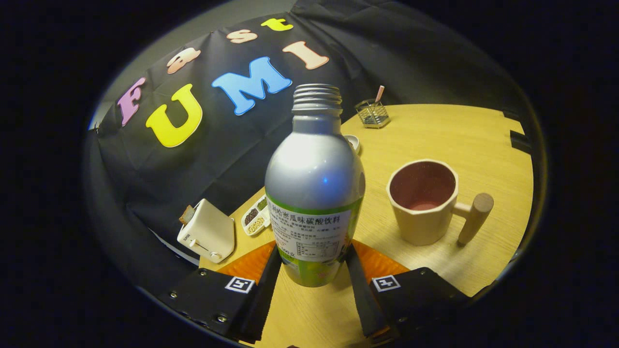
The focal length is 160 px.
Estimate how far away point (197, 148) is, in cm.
53.7
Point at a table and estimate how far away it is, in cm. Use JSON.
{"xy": [435, 135], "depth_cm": 33.5}
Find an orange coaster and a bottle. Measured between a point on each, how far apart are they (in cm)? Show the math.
Orange coaster: pixel (382, 263), depth ≈ 9.1 cm
Bottle: pixel (314, 169), depth ≈ 7.3 cm
Difference in the image plane ≈ 8.9 cm
Depth difference = 9.1 - 7.3 = 1.8 cm
Straight-line distance = √(difference in the image plane² + depth difference²) = √(8.9² + 1.8²) = 9.1 cm
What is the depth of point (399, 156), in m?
0.353
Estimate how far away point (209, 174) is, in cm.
58.2
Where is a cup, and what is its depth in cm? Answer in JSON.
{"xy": [425, 200], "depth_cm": 18.7}
